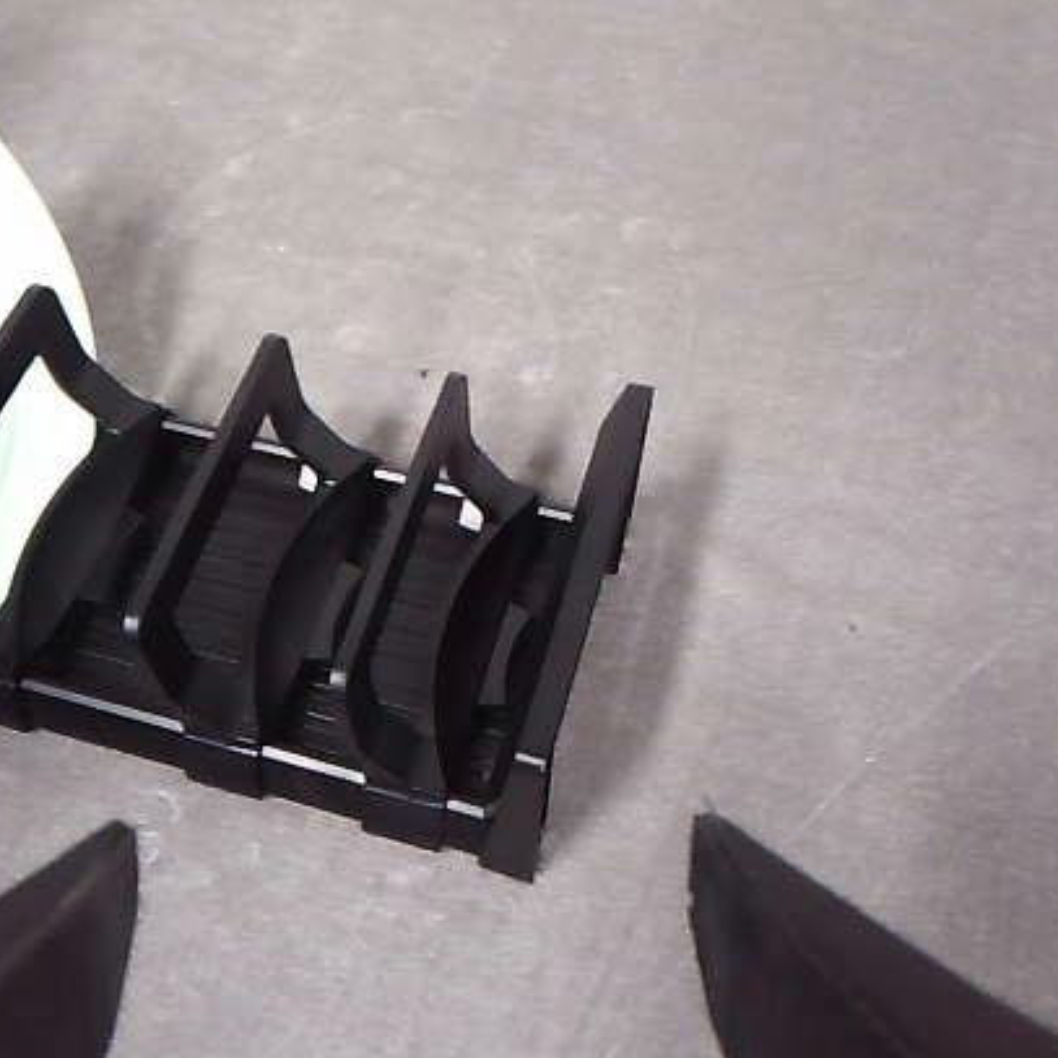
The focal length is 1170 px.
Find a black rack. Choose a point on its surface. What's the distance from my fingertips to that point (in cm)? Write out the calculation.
Where the fingertips would meet: pixel (417, 857), depth ≈ 12.3 cm
Black rack: pixel (297, 619), depth ≈ 35.6 cm
Ahead = object depth - fingertip depth = 35.6 - 12.3 = 23.3 cm
Right of the fingertips ≈ -3.5 cm
Down from the fingertips ≈ -1.6 cm
Distance = √(ahead² + right² + down²) = √(23.3² + (-3.5)² + (-1.6)²) = 23.6 cm
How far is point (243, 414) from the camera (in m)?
0.325
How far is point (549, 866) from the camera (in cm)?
32.9
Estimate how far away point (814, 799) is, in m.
0.335
